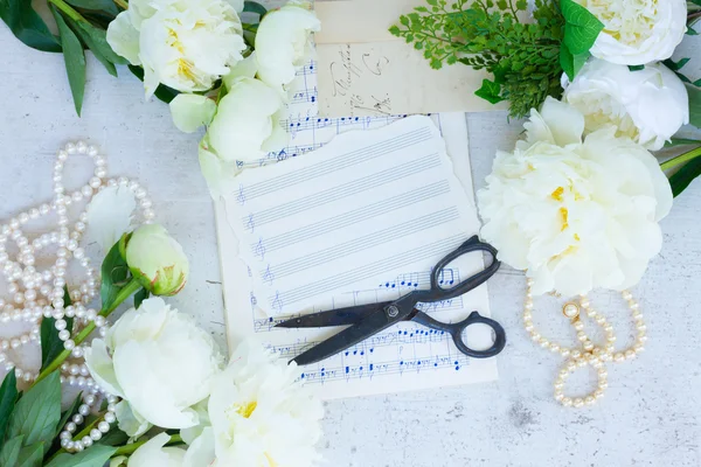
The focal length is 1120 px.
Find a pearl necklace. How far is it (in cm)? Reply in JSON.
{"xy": [587, 346], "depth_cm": 96.8}
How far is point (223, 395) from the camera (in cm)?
85.7
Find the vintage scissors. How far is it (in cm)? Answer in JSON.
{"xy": [404, 313], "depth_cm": 94.5}
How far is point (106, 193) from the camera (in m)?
0.956
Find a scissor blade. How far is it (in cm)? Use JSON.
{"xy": [333, 316], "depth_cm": 94.8}
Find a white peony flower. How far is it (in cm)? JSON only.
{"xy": [574, 206], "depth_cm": 87.1}
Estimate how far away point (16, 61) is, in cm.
98.5
